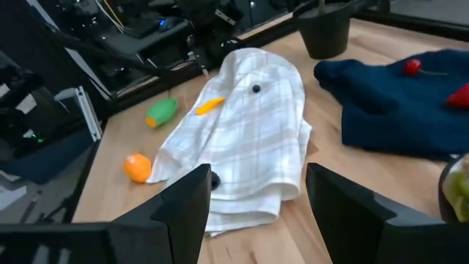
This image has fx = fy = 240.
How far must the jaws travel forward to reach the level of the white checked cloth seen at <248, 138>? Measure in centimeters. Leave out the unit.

24.1

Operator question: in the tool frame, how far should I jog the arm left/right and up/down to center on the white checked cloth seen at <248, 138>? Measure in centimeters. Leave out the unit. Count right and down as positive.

[0.3, 8.0]

